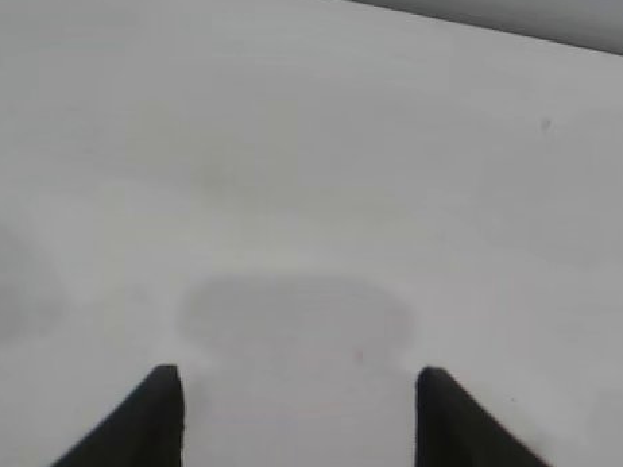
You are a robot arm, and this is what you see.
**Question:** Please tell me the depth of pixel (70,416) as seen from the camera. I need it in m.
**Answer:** Its depth is about 0.226 m.

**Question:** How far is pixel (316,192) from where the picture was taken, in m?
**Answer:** Somewhere near 0.240 m.

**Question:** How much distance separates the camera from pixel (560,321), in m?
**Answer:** Maybe 0.232 m.

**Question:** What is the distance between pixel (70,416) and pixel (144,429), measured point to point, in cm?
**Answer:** Around 14.6 cm, point to point.

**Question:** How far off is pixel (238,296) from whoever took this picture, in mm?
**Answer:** 233 mm from the camera.

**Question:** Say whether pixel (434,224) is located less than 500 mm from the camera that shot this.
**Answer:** yes

